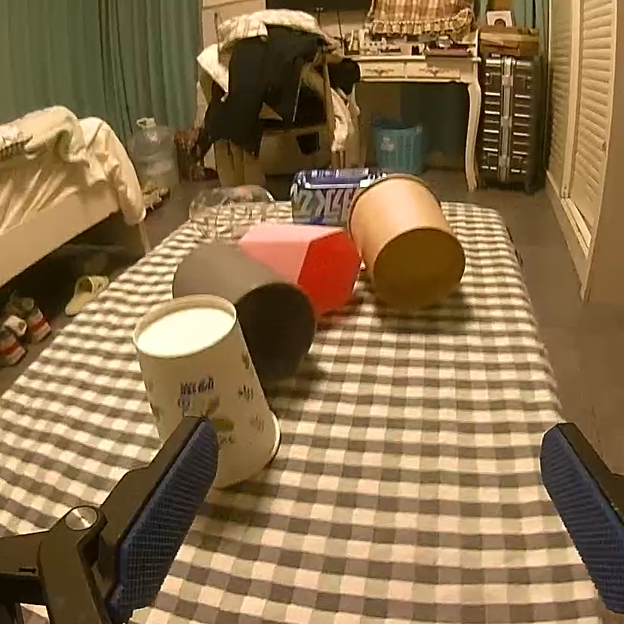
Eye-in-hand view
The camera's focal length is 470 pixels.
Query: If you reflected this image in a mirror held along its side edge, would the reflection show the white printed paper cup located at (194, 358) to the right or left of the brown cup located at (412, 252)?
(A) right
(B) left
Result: (A) right
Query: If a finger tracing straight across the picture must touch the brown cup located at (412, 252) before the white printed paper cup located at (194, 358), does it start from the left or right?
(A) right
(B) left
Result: (A) right
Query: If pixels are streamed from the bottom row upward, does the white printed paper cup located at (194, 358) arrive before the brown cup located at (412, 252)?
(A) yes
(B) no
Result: (A) yes
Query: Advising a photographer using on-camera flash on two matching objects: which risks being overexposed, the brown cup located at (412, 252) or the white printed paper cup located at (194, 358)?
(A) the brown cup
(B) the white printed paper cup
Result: (B) the white printed paper cup
